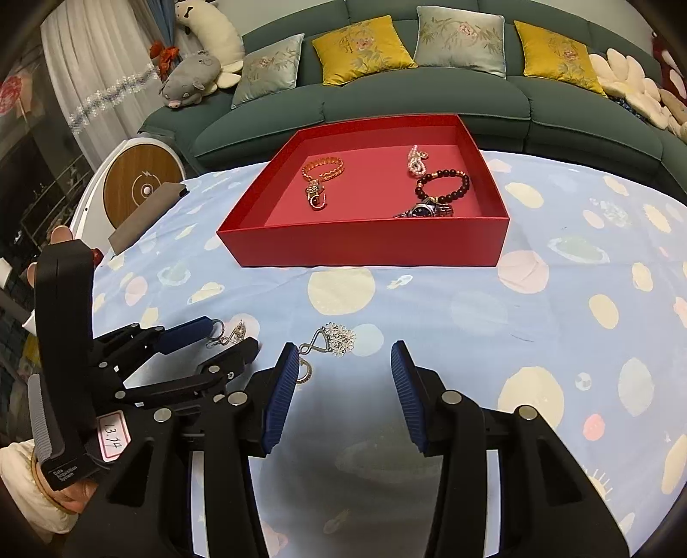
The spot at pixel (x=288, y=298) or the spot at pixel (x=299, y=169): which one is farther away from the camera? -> spot at pixel (x=299, y=169)
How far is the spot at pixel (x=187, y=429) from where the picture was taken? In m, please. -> 0.061
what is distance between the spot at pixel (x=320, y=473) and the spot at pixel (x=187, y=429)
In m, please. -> 0.100
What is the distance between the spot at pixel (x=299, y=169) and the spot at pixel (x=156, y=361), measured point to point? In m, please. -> 0.316
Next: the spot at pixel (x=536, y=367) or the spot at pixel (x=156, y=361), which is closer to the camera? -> spot at pixel (x=536, y=367)
